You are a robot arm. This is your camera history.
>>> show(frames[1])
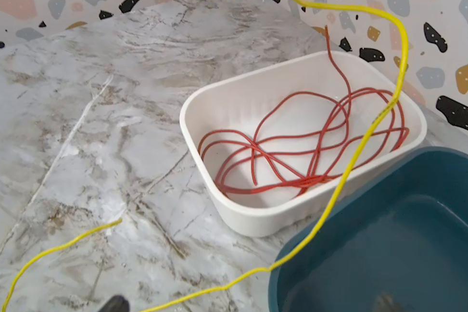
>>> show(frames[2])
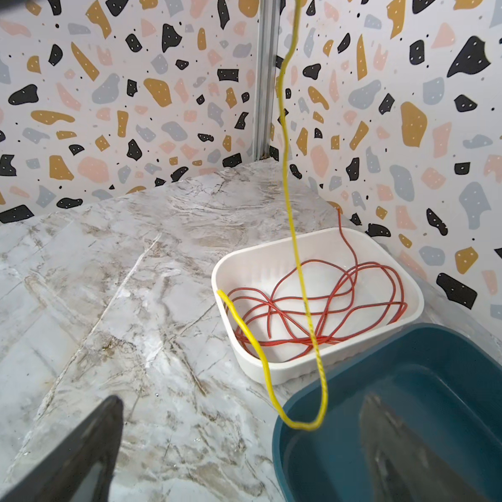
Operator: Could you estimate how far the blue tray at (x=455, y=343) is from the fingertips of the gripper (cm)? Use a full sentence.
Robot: The distance separating the blue tray at (x=455, y=343) from the fingertips is 31.6 centimetres.
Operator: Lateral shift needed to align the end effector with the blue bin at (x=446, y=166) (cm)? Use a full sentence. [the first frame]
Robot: The off-center distance of the blue bin at (x=446, y=166) from the gripper centerline is 19.6 centimetres to the right.
